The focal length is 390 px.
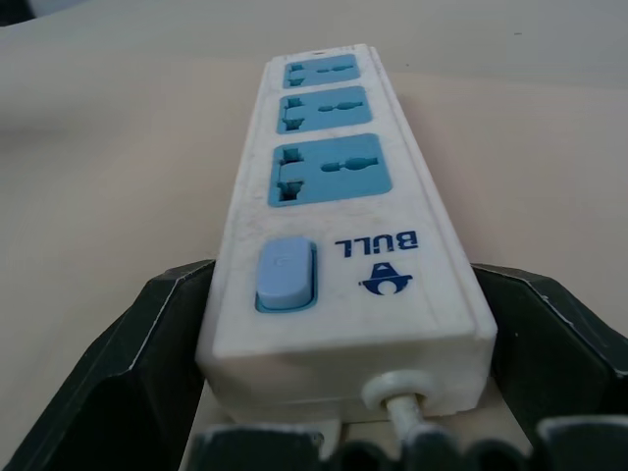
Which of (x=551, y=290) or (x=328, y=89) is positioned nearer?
(x=551, y=290)

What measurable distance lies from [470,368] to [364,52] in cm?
14.7

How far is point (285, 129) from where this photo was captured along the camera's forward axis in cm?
12.9

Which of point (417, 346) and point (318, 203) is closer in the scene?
point (417, 346)

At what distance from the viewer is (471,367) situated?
72 mm

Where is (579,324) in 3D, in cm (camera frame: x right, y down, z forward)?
(4.4, 1.5, 6.3)

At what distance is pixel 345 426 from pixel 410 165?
6.7 centimetres

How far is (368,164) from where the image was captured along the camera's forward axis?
111 mm

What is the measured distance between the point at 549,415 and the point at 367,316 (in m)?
0.04

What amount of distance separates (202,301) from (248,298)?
0.039 ft

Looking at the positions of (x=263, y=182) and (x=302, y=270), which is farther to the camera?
(x=263, y=182)

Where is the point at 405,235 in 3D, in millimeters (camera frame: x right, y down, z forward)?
(21, 0, 86)

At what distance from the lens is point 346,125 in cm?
12.5

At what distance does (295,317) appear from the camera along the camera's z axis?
0.246ft

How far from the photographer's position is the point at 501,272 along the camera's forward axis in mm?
81

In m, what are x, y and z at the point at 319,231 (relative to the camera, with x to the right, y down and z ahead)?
(0.002, -0.001, 0.092)

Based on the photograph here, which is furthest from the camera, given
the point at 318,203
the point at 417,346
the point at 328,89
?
the point at 328,89

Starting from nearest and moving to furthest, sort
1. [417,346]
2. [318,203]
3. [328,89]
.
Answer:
[417,346], [318,203], [328,89]

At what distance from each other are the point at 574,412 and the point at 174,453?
0.07m

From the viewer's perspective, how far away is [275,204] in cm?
10.1

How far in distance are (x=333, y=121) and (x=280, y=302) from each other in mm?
75

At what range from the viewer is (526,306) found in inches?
2.82

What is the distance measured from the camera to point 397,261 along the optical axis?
0.265 feet
